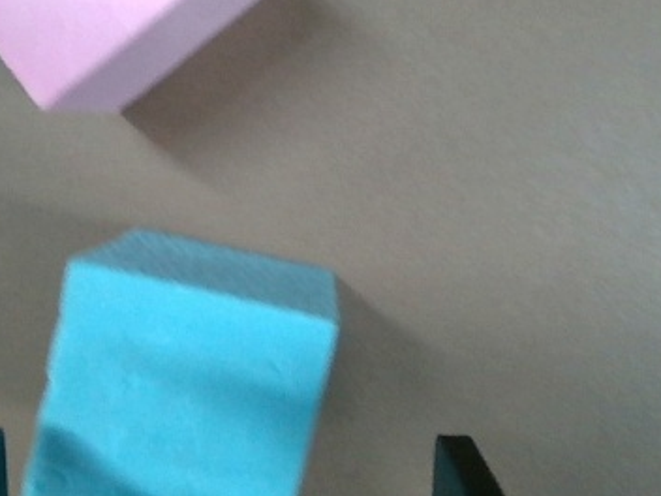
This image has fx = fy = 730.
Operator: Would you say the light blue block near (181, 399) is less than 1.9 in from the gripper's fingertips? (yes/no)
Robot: yes
